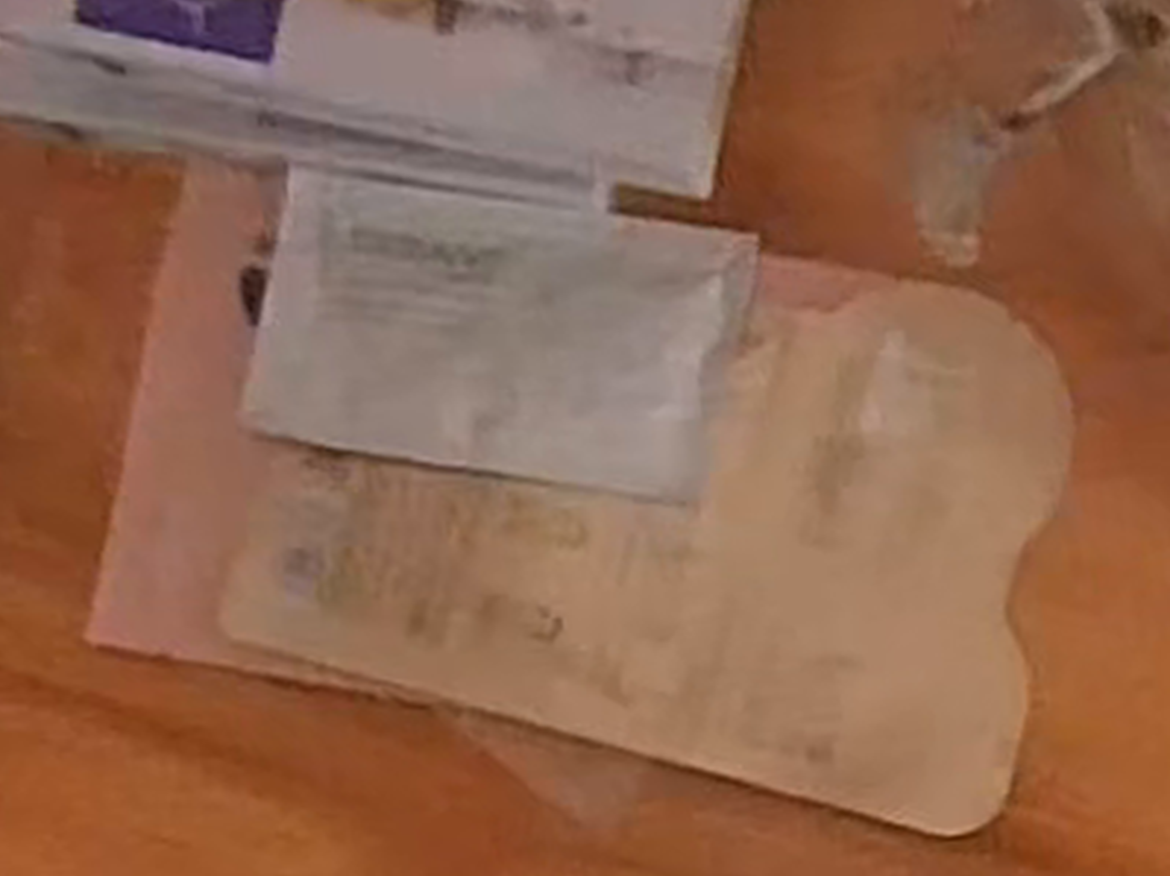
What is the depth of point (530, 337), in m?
0.507
